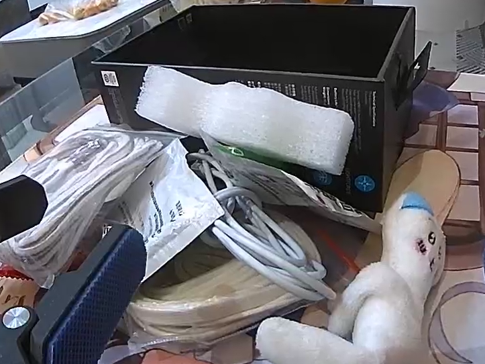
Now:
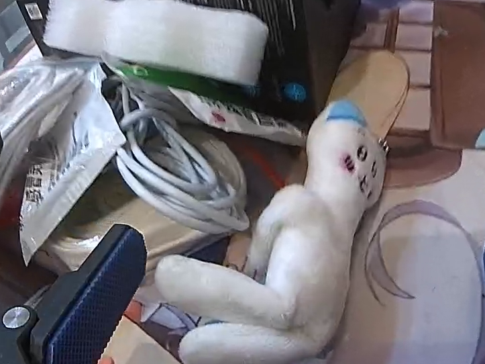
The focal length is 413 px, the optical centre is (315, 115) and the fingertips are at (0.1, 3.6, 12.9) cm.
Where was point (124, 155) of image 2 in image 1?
[224, 227]
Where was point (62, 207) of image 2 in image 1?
[148, 269]
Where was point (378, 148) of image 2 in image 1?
[441, 235]
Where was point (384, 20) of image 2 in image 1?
[434, 121]
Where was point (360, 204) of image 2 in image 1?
[429, 282]
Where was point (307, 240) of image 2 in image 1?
[392, 309]
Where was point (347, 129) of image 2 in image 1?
[420, 217]
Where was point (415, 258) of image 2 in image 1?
[472, 329]
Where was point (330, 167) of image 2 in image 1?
[406, 249]
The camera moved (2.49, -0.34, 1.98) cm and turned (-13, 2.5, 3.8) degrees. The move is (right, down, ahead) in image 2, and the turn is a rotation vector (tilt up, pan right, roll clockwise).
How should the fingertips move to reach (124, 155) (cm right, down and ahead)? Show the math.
Same point in image 1: (224, 227)
Lens distortion: too large to triangulate
Depth by eye ≈ 11.9 cm
Right of the camera ≈ -6.0 cm
Down from the camera ≈ 1.2 cm
From the fingertips = (right, down, depth) − fingertips = (-6.0, 1.2, 11.9) − (0.1, 3.6, 12.9) = (-6.1, -2.4, -1.0) cm
Between the fingers? no
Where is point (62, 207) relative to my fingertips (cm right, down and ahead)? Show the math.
Same point in image 1: (148, 269)
Lens distortion: too large to triangulate
Depth by eye ≈ 12.4 cm
Right of the camera ≈ -9.0 cm
Down from the camera ≈ 3.3 cm
From the fingertips = (right, down, depth) − fingertips = (-9.0, 3.3, 12.4) − (0.1, 3.6, 12.9) = (-9.1, -0.3, -0.5) cm
Between the fingers? no
